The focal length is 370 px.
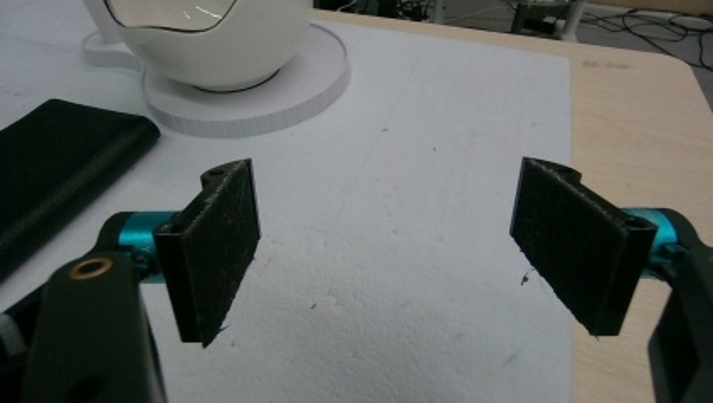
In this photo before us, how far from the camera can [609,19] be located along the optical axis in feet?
6.03

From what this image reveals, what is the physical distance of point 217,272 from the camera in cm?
8.3

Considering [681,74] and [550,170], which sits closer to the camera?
[550,170]

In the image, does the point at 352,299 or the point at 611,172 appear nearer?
the point at 352,299

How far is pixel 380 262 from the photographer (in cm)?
18.5

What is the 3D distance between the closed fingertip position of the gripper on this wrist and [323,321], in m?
0.07

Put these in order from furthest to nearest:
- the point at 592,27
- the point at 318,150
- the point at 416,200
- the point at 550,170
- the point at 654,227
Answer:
the point at 592,27 > the point at 318,150 > the point at 416,200 > the point at 550,170 > the point at 654,227

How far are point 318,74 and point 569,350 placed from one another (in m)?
0.24

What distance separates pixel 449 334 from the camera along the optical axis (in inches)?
6.28

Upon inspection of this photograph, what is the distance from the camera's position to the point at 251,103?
0.854ft

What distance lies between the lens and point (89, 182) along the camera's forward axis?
0.21 meters

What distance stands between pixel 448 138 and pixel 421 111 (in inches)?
1.39

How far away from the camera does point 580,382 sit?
0.15m

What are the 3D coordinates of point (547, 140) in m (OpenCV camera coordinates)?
(0.129, -0.041, 0.246)

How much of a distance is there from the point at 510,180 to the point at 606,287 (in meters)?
0.15

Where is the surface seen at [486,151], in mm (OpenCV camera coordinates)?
(86, -32, 239)

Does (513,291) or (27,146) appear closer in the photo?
(513,291)

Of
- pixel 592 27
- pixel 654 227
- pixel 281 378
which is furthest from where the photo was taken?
pixel 592 27

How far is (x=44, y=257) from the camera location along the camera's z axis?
0.19m

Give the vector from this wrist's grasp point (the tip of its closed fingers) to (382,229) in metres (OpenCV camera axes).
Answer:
(0.006, 0.009, 0.087)

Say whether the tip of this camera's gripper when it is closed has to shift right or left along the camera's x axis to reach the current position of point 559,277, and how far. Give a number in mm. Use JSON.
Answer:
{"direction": "right", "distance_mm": 42}

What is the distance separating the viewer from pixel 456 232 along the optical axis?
0.20 meters

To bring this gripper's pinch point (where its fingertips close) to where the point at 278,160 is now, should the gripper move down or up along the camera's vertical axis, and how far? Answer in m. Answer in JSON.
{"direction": "up", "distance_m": 0.033}

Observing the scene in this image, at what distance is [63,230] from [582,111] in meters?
0.38

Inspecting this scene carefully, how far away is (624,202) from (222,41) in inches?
10.59

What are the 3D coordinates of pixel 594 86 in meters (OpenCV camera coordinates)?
(0.213, -0.103, 0.325)

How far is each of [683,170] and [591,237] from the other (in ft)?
0.81
